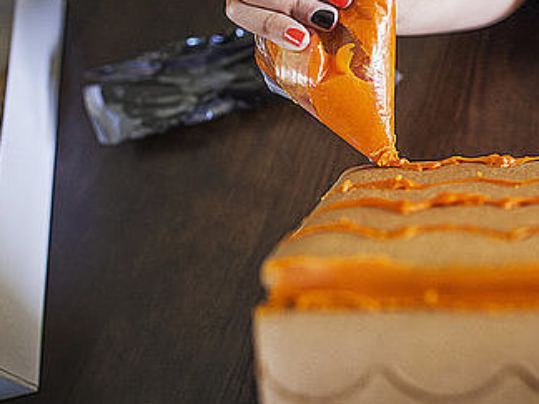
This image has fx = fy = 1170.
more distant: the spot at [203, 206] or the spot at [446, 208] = spot at [203, 206]
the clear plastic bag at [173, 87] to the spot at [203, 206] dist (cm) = 10.5
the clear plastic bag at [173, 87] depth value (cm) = 86.4
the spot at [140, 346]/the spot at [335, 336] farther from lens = spot at [140, 346]
